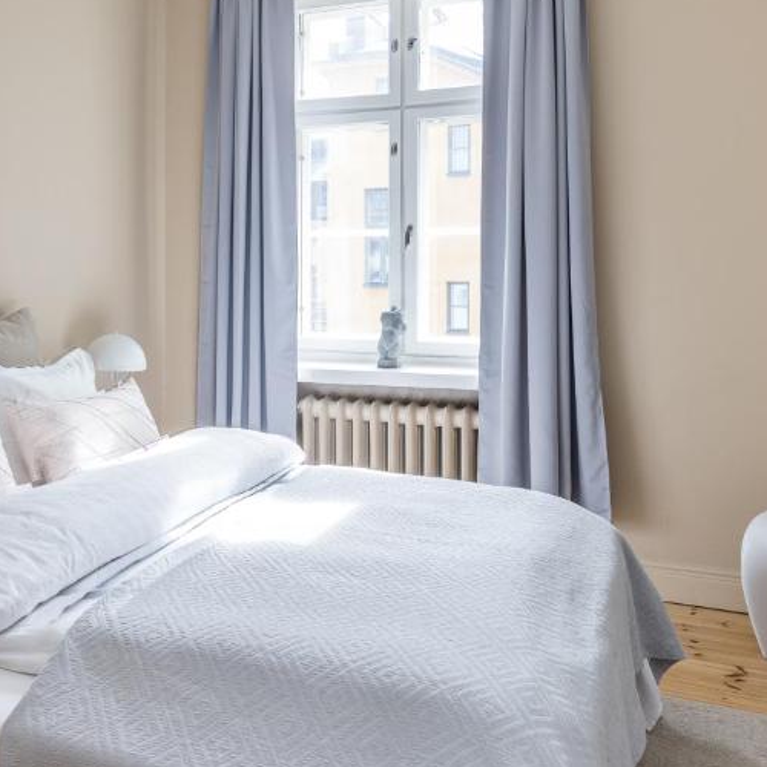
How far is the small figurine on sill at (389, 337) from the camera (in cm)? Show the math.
Endpoints: (394, 306), (389, 369)
Actual size ≈ 26.9 cm
Size in the image = sqrt((394 - 389)^2 + (369 - 306)^2) = 63 px
Focal length ≈ 810 px
Distance from the camera = focal length * actual size / size in the image = 810 * 26.9 / 63 = 345.9 cm
